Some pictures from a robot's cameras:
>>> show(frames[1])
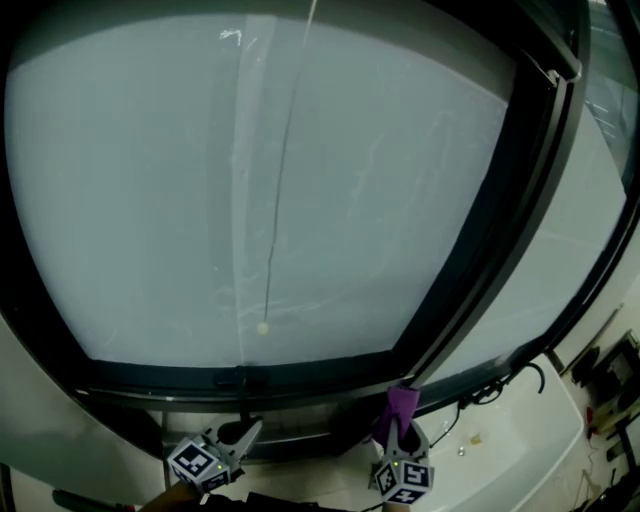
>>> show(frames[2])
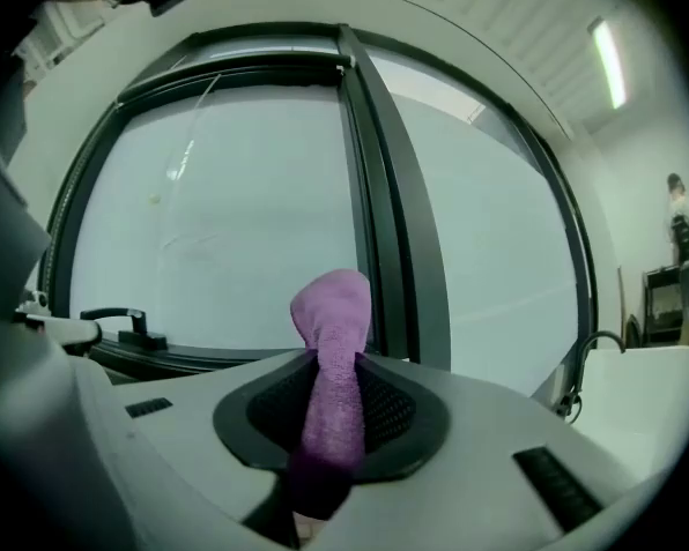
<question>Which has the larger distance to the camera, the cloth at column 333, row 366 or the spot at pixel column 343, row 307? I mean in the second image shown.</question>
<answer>The spot at pixel column 343, row 307.</answer>
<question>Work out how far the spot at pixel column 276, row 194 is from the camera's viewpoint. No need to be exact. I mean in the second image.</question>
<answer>0.31 m.</answer>
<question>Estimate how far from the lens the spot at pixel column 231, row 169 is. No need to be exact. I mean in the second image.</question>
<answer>0.30 m.</answer>
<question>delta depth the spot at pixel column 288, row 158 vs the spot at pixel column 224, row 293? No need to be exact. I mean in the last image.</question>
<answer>0.06 m.</answer>
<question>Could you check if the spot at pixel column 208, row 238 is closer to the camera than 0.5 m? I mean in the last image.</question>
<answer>Yes.</answer>
